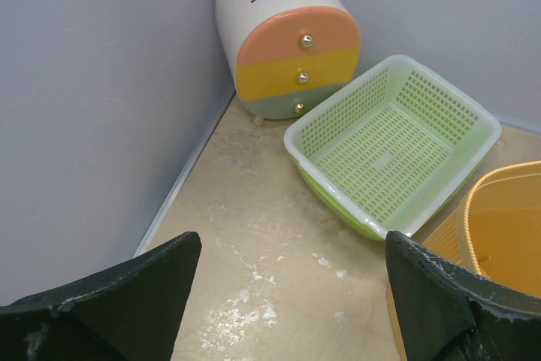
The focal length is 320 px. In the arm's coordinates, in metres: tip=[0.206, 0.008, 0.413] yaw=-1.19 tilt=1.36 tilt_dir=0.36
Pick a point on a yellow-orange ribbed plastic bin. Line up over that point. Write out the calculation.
Yellow-orange ribbed plastic bin: at (532, 231)
Going straight down, the gripper lands at: (282, 329)
Gap right in the picture ≈ 0.333 m
Gap up in the picture ≈ 0.109 m
Picture right, in the arm's axes = (cos(yaw), sin(yaw)) = (cos(-1.19), sin(-1.19)) = (0.372, -0.928)
Picture up, in the arm's axes = (-sin(yaw), cos(yaw)) = (0.928, 0.372)
Move = gap right * picture right + gap up * picture up = 0.333 * (0.372, -0.928) + 0.109 * (0.928, 0.372) = (0.225, -0.268) m
Goal = tip + move = (0.206, 0.008) + (0.225, -0.268) = (0.431, -0.260) m
Distance to move = sqrt(0.225^2 + (-0.268)^2) = 0.350 m
Already lined up (within 0.02 m)? 0.350 >= 0.02, so no
